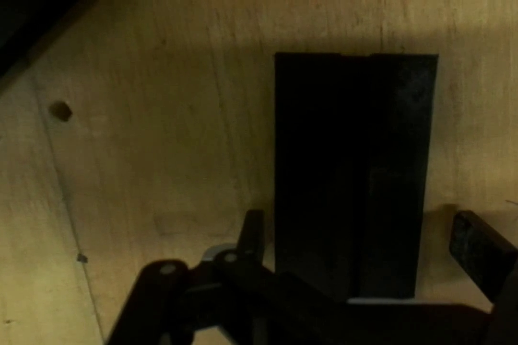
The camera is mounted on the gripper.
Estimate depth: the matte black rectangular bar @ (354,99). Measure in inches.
I'd estimate 5.6 in.
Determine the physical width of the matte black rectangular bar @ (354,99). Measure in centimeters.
Close to 6.3 cm.
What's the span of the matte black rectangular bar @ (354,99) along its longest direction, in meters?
I'd put the matte black rectangular bar @ (354,99) at 0.107 m.
